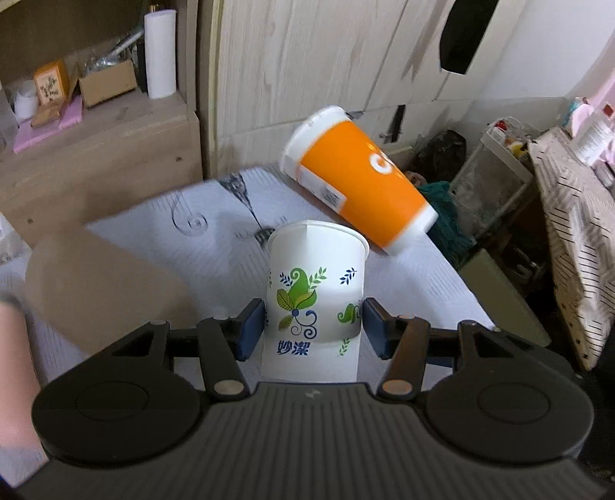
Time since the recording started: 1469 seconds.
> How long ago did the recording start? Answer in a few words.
1469 seconds ago
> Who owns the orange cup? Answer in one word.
Unknown
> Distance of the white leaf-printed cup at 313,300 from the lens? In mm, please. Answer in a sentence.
The white leaf-printed cup at 313,300 sits about 132 mm away.
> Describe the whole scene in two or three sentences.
A black gripper is around a white cup printed with green leaves and blue swirls, above a table with a pale cloth. An orange cup and a taupe cup lie on their sides nearby, and part of a pink one shows at the left edge. Behind the table are a wooden shelf with small items on it, pale panels and some clutter on the right.
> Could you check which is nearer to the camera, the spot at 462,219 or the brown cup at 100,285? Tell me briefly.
The brown cup at 100,285, it seems.
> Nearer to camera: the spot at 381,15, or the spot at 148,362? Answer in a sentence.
The spot at 148,362 is closer.
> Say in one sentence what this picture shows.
A black gripper holds a white leaf-printed cup over a cloth-covered table where other cups are lying.
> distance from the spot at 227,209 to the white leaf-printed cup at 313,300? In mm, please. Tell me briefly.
Best guess: 156 mm.
